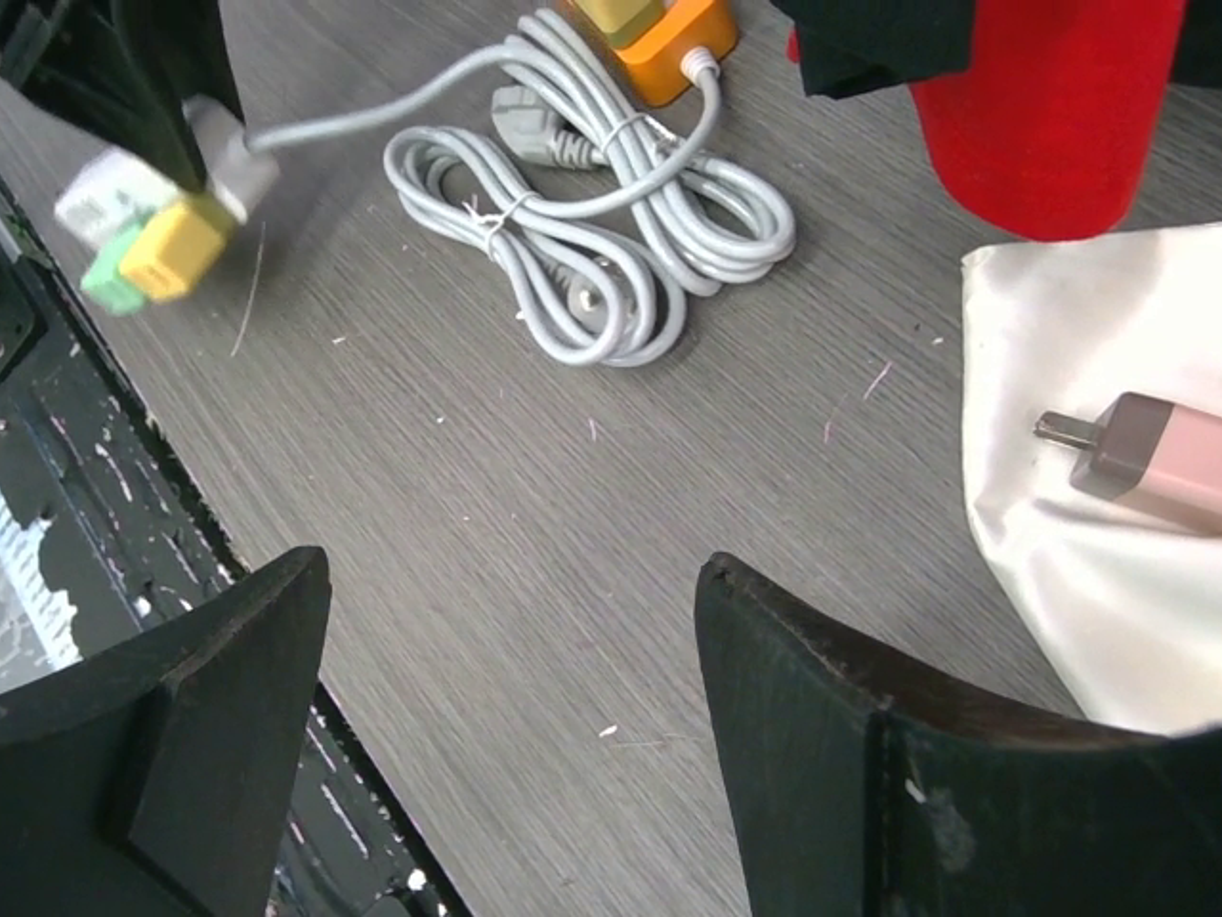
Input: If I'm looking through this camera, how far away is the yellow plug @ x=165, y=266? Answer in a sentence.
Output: The range from the camera to the yellow plug @ x=165, y=266 is 14.7 inches.
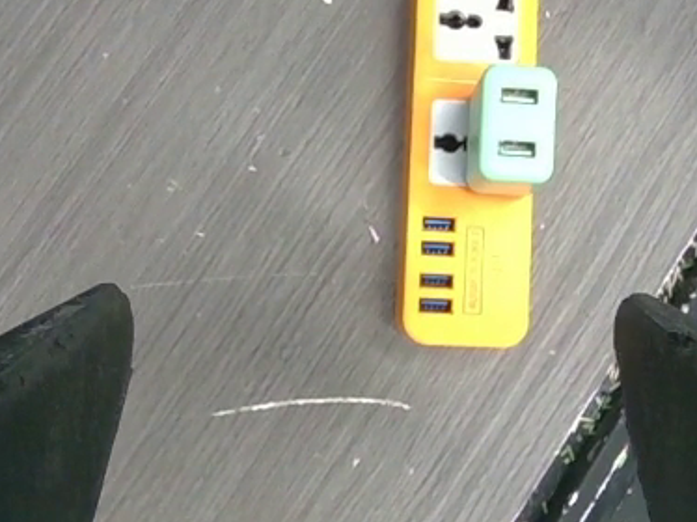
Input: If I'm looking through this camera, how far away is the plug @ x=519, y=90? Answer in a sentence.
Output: The range from the camera to the plug @ x=519, y=90 is 10.6 inches.
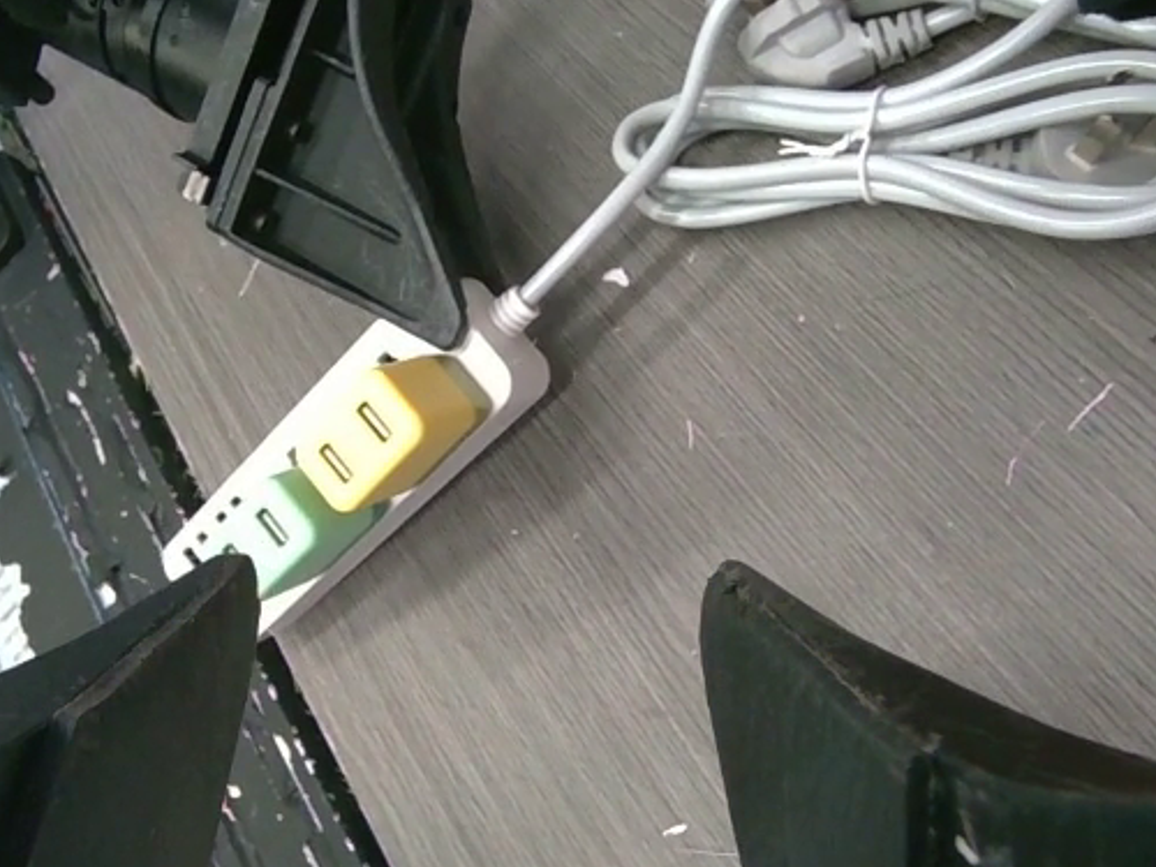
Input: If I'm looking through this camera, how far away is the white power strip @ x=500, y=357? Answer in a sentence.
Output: The range from the camera to the white power strip @ x=500, y=357 is 12.3 inches.
